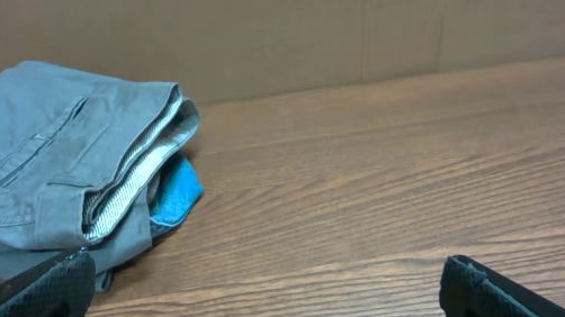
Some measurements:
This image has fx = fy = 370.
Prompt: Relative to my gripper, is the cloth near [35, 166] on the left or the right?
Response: left

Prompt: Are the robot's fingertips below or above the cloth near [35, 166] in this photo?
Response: below

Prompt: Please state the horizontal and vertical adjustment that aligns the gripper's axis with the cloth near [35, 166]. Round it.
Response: 21 centimeters to the left; 9 centimeters down

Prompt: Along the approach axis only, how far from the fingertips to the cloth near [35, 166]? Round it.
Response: 21 centimeters

